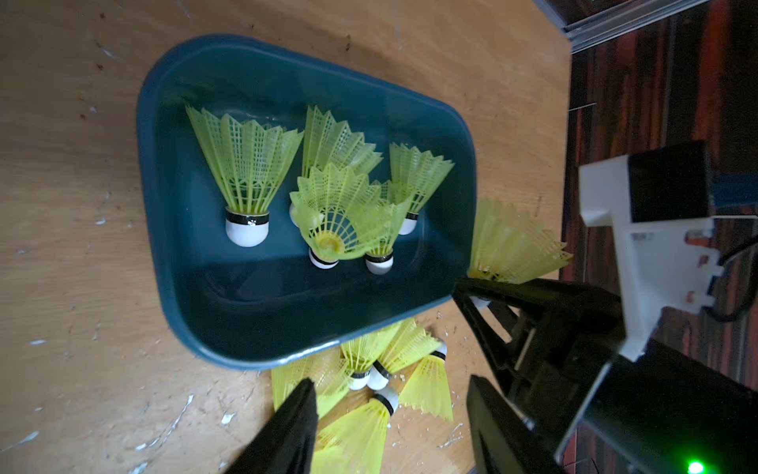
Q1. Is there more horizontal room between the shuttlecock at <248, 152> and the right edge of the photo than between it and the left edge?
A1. yes

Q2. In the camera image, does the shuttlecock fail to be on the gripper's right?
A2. yes

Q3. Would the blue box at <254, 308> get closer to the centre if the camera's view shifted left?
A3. yes

